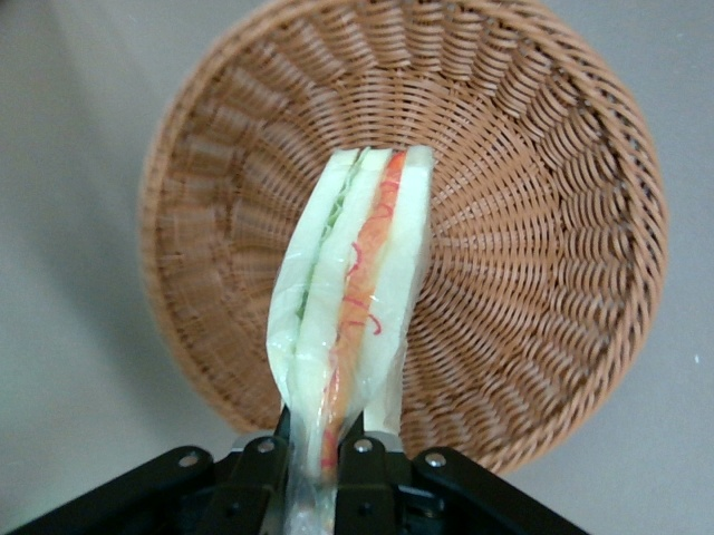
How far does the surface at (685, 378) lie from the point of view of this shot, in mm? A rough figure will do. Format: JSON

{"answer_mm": 279}

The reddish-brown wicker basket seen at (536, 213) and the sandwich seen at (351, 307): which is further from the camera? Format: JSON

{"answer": "reddish-brown wicker basket"}

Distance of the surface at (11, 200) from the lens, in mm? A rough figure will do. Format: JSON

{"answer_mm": 338}

